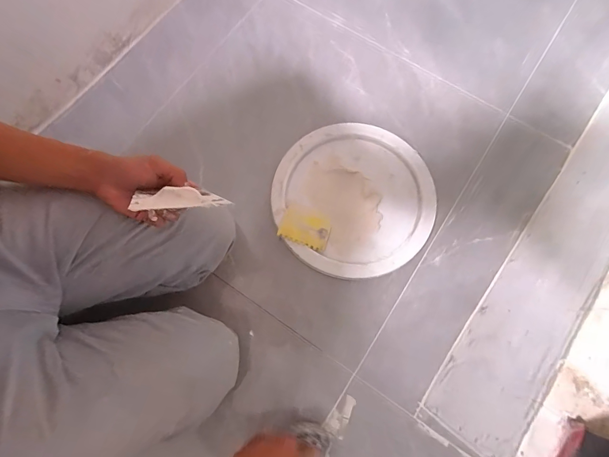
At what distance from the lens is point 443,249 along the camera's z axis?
60.8 centimetres

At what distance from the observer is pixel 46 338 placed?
37.3 centimetres

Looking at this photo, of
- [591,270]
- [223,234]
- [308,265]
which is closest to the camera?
[591,270]

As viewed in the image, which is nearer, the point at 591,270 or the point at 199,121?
the point at 591,270

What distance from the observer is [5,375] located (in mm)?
324

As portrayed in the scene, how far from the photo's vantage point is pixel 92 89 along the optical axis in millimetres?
710

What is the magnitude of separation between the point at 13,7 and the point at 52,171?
383 millimetres

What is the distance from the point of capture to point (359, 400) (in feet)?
1.823

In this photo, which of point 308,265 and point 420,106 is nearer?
point 308,265

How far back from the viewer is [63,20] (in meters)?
0.601

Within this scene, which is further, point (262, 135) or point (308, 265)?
point (262, 135)

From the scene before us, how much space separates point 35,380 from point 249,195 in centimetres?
41.1

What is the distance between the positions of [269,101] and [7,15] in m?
0.454

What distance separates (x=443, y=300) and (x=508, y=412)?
0.815 ft

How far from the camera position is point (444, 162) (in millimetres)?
671

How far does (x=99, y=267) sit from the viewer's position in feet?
1.416

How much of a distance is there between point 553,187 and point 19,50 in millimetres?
1000

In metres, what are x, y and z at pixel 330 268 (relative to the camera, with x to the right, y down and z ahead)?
(0.047, 0.071, 0.594)

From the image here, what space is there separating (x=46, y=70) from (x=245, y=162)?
402 mm

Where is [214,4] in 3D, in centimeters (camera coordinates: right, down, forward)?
(-22.0, -54.7, 81.4)

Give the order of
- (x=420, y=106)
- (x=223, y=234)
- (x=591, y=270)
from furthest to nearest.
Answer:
(x=420, y=106), (x=223, y=234), (x=591, y=270)

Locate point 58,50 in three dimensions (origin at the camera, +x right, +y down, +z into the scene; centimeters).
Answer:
(-46.2, -33.4, 62.6)

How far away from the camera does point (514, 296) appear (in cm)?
51.3
